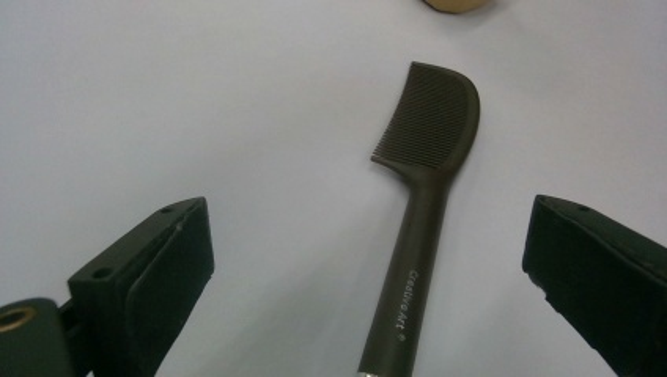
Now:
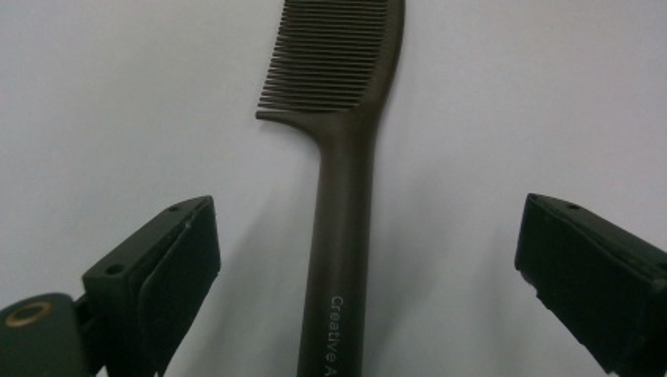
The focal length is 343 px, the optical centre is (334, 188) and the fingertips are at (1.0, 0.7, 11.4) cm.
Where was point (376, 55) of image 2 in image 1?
[457, 138]
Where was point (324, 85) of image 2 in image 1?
[419, 150]
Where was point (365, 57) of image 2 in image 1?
[449, 138]
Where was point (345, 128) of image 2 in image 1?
[429, 179]
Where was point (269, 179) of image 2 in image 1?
[369, 201]
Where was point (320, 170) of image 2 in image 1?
[407, 205]
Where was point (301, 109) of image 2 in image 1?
[400, 161]
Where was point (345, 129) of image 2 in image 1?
[429, 180]
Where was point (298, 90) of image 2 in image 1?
[400, 149]
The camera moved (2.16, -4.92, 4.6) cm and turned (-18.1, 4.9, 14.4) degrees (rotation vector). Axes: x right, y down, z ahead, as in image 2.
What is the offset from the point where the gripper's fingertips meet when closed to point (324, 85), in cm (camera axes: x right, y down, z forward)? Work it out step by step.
Same point in image 1: (419, 150)
Lens distortion: small
Corrected for the turn = (419, 150) rotated by (18.1, -4.9, -14.4) degrees = (368, 16)
Disparity in y = 16 - 85 = -69 px
Pixels from centre = 16 - 188 = -172 px
Depth = (focal length * move down - pixels from centre * move ahead) / disparity = (343 * (-4.92) - (-172) * 4.6) / (-69) = (-1687.56 - (-791.2)) / (-69) = -896.36 / (-69) = 13.0 cm
Right of the camera = (x - centre x) * depth / focal length = (324 - 334) * 13.0 / 343 = -0.4 cm
Down from the camera = (y - centre y) * depth / focal length = (85 - 188) * 13.0 / 343 = -3.9 cm
Offset = (right, down, depth) - fingertips = (-0.4, -3.9, 13.0) - (1.0, 0.7, 11.4) = (-1.4, -4.6, 1.6) cm
If I closed now, would that point be between the fingertips? no
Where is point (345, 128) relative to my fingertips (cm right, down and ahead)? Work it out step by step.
Same point in image 1: (429, 179)
Lens distortion: small
Corrected for the turn = (429, 179) rotated by (18.1, -4.9, -14.4) degrees = (384, 47)
Disparity in y = 47 - 128 = -81 px
Pixels from centre = 47 - 188 = -141 px
Depth = (focal length * move down - pixels from centre * move ahead) / disparity = (343 * (-4.92) - (-141) * 4.6) / (-81) = (-1687.56 - (-648.6)) / (-81) = -1038.96 / (-81) = 12.8 cm
Right of the camera = (x - centre x) * depth / focal length = (345 - 334) * 12.8 / 343 = 0.4 cm
Down from the camera = (y - centre y) * depth / focal length = (128 - 188) * 12.8 / 343 = -2.2 cm
Offset = (right, down, depth) - fingertips = (0.4, -2.2, 12.8) - (1.0, 0.7, 11.4) = (-0.6, -2.9, 1.4) cm
If I closed now, would that point be between the fingertips? no
